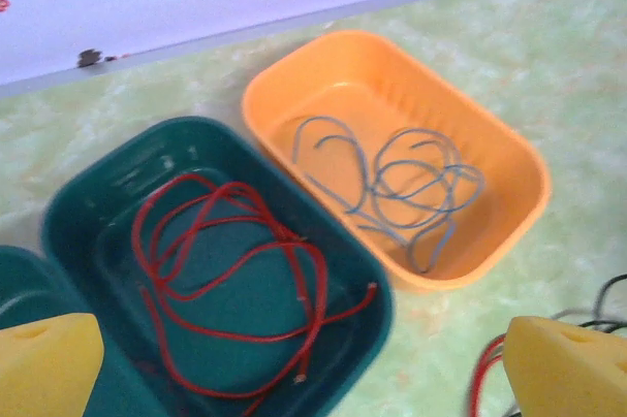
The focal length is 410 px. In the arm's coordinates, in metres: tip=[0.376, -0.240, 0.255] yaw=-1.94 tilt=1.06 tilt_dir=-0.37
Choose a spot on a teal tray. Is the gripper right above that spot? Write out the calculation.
Teal tray: at (209, 138)
Going straight down, the gripper lands at: (296, 390)
Error right in the picture ≈ -0.079 m
Error up in the picture ≈ 0.190 m
Picture right, in the arm's axes = (cos(yaw), sin(yaw)) = (cos(-1.94), sin(-1.94)) = (-0.361, -0.933)
Picture up, in the arm's axes = (-sin(yaw), cos(yaw)) = (0.933, -0.361)
Move = error right × picture right + error up × picture up = -0.079 × (-0.361, -0.933) + 0.190 × (0.933, -0.361) = (0.206, 0.005) m
Goal = tip + move = (0.376, -0.240) + (0.206, 0.005) = (0.582, -0.235) m
Distance to move = √(0.206² + 0.005²) = 0.206 m
Lined up (within 0.02 m)? 0.206 ≥ 0.02, so no
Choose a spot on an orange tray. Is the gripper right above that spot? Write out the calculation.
Orange tray: at (503, 159)
Going straight down, the gripper lands at: (296, 390)
Error right in the picture ≈ 0.175 m
Error up in the picture ≈ 0.178 m
Picture right, in the arm's axes = (cos(yaw), sin(yaw)) = (cos(-1.94), sin(-1.94)) = (-0.361, -0.933)
Picture up, in the arm's axes = (-sin(yaw), cos(yaw)) = (0.933, -0.361)
Move = error right × picture right + error up × picture up = 0.175 × (-0.361, -0.933) + 0.178 × (0.933, -0.361) = (0.103, -0.228) m
Goal = tip + move = (0.376, -0.240) + (0.103, -0.228) = (0.479, -0.468) m
Distance to move = √(0.103² + (-0.228)²) = 0.250 m
Lined up (within 0.02 m)? 0.250 ≥ 0.02, so no
